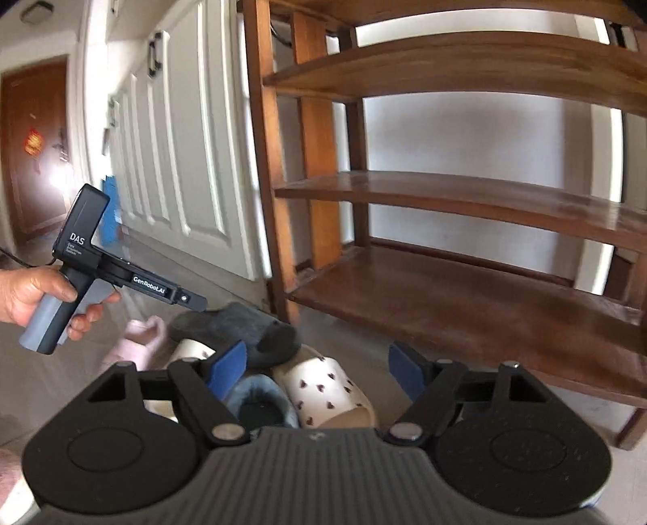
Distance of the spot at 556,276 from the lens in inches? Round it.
20
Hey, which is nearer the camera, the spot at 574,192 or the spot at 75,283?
spot at 75,283
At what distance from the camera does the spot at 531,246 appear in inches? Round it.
21
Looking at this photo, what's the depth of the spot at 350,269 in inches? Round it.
24
